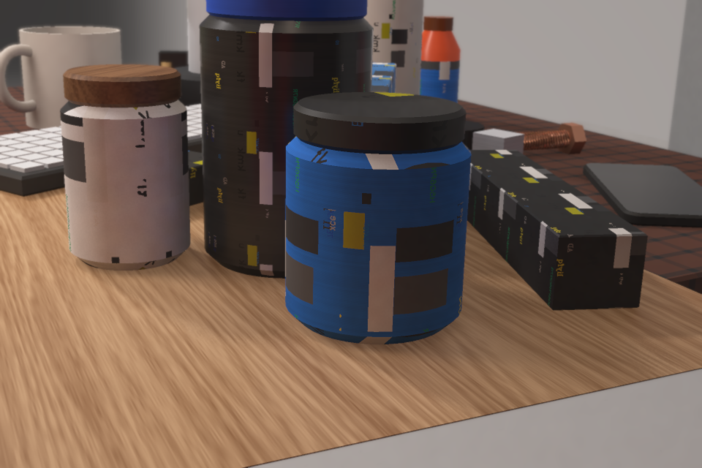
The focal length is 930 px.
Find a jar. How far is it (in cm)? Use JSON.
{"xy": [376, 216], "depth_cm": 37.5}
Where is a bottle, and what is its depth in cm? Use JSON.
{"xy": [439, 59], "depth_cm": 92.2}
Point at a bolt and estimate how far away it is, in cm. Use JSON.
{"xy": [559, 139], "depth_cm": 79.3}
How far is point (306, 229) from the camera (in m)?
0.39
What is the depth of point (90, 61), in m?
0.84
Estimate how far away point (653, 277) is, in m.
0.49
